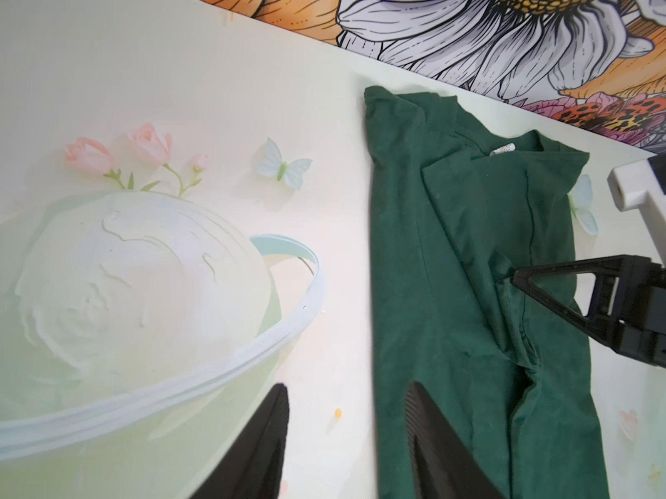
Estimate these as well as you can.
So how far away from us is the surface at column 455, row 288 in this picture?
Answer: roughly 266mm
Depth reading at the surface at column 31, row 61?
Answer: roughly 194mm
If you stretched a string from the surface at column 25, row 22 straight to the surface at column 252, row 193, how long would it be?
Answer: roughly 176mm
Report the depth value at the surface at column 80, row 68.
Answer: roughly 202mm
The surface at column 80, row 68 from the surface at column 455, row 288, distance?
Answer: roughly 337mm
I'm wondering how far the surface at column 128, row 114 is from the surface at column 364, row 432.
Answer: roughly 284mm
